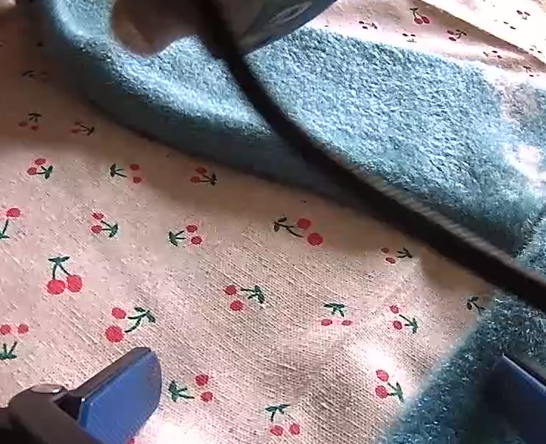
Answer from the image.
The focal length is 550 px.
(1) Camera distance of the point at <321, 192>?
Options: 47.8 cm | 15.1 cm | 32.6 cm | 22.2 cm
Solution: 22.2 cm
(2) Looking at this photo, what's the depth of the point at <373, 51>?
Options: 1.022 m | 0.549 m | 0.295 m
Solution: 0.295 m
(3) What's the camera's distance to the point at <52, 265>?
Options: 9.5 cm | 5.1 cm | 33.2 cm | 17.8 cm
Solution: 17.8 cm
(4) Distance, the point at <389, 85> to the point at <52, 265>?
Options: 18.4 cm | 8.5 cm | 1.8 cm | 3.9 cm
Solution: 18.4 cm
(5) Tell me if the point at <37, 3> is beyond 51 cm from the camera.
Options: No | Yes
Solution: No
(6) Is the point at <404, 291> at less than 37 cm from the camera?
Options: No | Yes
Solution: Yes
